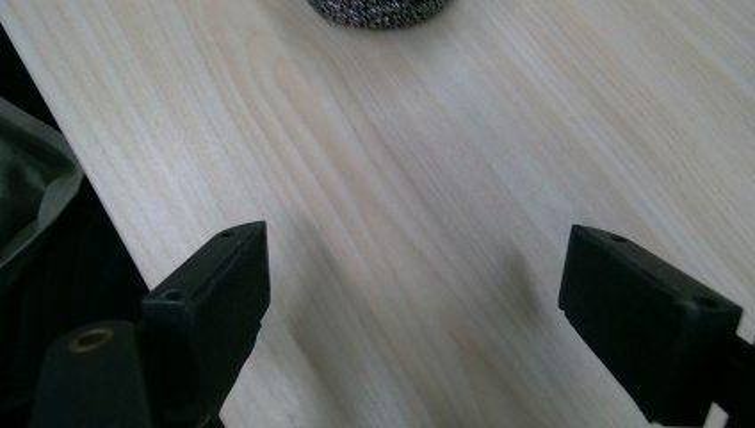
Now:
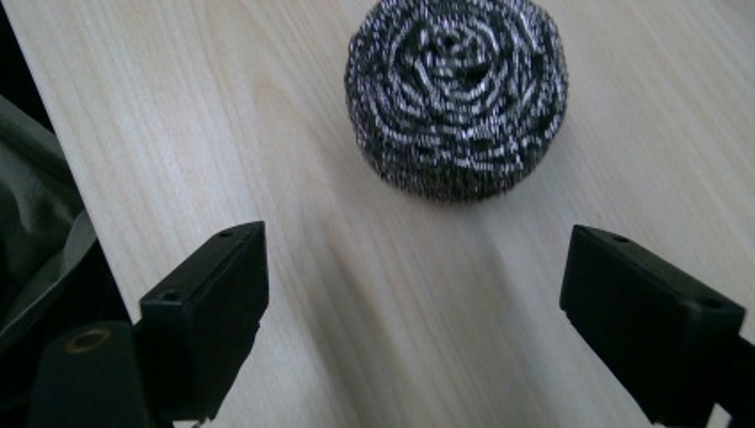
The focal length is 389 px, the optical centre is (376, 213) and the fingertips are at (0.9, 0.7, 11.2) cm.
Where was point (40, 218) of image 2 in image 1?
[11, 184]
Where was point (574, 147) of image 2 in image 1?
out of view
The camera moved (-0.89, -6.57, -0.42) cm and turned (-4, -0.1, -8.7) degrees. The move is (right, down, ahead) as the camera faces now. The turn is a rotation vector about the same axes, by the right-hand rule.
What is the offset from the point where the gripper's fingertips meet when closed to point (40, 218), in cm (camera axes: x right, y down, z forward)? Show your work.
Same point in image 1: (11, 184)
Lens distortion: small
With the camera's turn undone = (11, 184) rotated by (4, 0.1, 8.7) degrees = (18, 101)
Parallax in y = 101 − 218 = -117 px
Pixels from centre = 101 − 213 = -112 px
Depth = (focal length × move down − pixels from centre × move ahead) ÷ parallax = (389 × (-6.57) − (-112) × (-0.42)) ÷ (-117) = (-2555.73 − 47.04) ÷ (-117) = -2602.77 ÷ (-117) = 22.2 cm
Right of the camera ≈ -19.5 cm
Down from the camera ≈ 0.3 cm
Offset = (right, down, depth) − fingertips = (-19.5, 0.3, 22.2) − (0.9, 0.7, 11.2) = (-20.4, -0.4, 11.0) cm
Between the fingers? no
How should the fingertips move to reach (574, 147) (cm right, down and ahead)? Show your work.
Same point in image 1: out of view, so can't triangulate
Estimated depth ≈ 13.0 cm
Right of the camera = (x − centre x) × depth ÷ focal length = (574 − 376) × 13.0 ÷ 389 = 6.6 cm
Down from the camera = (y − centre y) × depth ÷ focal length = (147 − 213) × 13.0 ÷ 389 = -2.2 cm
Offset = (right, down, depth) − fingertips = (6.6, -2.2, 13.0) − (0.9, 0.7, 11.2) = (5.7, -2.9, 1.8) cm
Between the fingers? no
